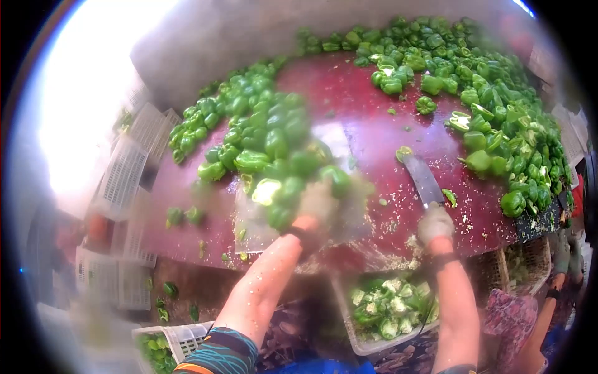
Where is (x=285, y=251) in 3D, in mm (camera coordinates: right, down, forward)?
(-36, 92, 331)

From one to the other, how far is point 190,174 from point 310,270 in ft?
2.127

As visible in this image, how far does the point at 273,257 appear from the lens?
1.037 ft

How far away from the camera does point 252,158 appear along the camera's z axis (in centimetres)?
59.5

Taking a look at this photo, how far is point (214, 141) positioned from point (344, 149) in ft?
1.873

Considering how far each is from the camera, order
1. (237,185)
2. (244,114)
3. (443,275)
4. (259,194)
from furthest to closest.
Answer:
(244,114)
(237,185)
(259,194)
(443,275)

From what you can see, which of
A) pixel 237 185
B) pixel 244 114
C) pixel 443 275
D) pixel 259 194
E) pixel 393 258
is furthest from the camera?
pixel 244 114

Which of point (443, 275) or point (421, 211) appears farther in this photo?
point (421, 211)

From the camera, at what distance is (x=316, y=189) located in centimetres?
44.0

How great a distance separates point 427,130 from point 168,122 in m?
1.590

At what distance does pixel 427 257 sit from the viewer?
1.351ft

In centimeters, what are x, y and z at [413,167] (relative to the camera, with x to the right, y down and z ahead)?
(31.7, -9.5, 49.1)

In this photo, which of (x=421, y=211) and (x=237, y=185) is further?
(x=237, y=185)

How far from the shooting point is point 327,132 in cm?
61.3

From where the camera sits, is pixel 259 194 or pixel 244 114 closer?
pixel 259 194

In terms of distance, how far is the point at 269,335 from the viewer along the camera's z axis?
0.301 m

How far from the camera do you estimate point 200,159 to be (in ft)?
2.474

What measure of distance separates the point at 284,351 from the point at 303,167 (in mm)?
448

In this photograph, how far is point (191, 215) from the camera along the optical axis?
0.596 m

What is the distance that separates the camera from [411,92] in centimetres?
62.1

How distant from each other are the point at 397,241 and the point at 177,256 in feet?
2.519

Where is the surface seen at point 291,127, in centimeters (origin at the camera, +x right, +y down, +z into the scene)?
(-4.5, -23.4, 59.2)

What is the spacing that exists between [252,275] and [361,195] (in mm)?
359
